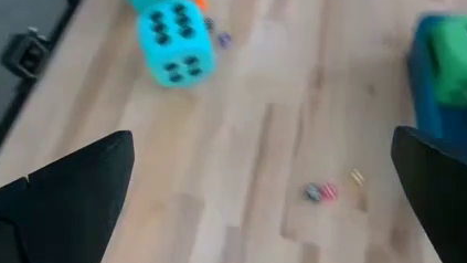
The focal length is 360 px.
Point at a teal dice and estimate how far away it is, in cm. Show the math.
Position in the image: (176, 40)
Edge pixels: (164, 2), (187, 85)
Apparent span = sqrt((187 - 164)^2 + (85 - 2)^2) = 86 px
True span: about 10.8 cm
Distance from the camera = focal length * true span / apparent span = 360 * 10.8 / 86 = 45.2 cm
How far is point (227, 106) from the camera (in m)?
0.46
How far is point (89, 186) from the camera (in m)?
0.08
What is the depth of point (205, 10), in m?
0.54
